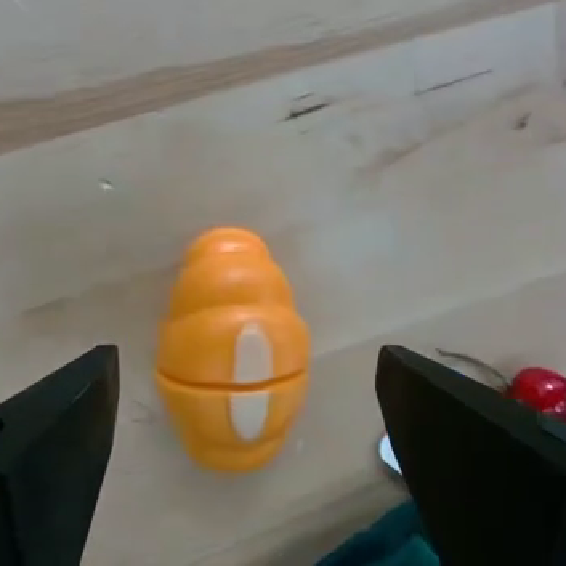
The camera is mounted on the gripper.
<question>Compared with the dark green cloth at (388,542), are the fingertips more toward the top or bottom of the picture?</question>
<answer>Top</answer>
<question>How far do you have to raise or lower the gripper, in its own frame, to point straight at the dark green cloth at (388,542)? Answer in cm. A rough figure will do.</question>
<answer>8 down</answer>
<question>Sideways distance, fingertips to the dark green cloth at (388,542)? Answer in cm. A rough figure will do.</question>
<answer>5 right</answer>
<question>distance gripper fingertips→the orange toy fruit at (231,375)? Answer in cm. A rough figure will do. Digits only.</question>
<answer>2</answer>
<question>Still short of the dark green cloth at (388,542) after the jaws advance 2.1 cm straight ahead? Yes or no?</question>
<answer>Yes</answer>
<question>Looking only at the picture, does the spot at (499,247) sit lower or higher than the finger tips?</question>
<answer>Higher</answer>
